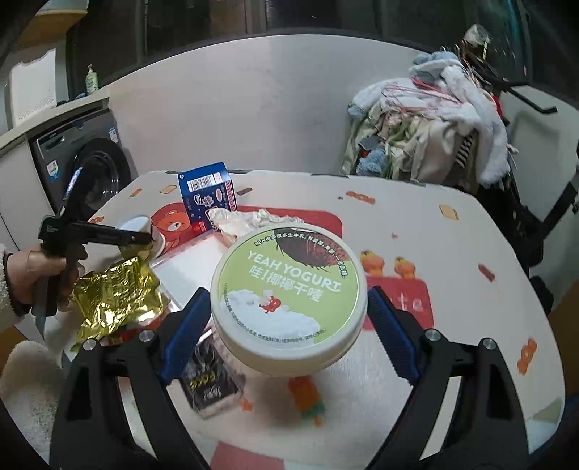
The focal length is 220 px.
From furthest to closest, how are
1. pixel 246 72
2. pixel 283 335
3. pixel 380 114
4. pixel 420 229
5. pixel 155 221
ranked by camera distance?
pixel 246 72 > pixel 380 114 > pixel 155 221 > pixel 420 229 > pixel 283 335

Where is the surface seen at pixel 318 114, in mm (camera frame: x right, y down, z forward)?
(148, -608, 1031)

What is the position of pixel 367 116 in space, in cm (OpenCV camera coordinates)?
(36.1, -53.8, 89.3)

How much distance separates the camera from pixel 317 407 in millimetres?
147

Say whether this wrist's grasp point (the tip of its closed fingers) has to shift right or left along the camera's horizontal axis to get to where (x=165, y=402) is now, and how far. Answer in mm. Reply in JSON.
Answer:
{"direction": "left", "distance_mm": 36}

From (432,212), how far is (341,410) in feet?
1.216

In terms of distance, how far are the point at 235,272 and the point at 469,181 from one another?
82.6 centimetres

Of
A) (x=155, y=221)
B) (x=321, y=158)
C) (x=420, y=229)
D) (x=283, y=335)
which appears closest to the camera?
(x=283, y=335)

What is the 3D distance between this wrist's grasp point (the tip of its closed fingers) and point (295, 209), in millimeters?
275

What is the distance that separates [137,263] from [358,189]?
409 mm

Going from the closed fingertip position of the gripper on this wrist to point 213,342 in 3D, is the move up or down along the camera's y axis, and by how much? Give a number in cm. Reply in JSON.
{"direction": "down", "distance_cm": 7.0}

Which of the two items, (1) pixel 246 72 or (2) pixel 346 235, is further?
(1) pixel 246 72

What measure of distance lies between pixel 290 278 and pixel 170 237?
1.047 ft

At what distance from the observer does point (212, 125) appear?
103.6 centimetres

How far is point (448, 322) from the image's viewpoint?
191 millimetres

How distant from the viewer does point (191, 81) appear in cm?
87.1

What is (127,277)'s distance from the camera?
0.569 ft

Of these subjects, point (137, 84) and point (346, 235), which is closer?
point (346, 235)

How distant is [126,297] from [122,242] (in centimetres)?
10.9

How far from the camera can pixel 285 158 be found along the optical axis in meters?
1.178

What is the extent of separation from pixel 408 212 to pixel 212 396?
400mm

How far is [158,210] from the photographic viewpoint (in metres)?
0.429

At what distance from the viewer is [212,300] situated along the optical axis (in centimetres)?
10.2

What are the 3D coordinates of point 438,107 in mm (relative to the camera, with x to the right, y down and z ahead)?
(507, -424, 549)

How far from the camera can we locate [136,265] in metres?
0.188

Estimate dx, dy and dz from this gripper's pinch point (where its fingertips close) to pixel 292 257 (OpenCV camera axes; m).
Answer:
(0.000, -0.023, -0.010)

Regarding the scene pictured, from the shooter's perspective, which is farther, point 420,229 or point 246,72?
point 246,72
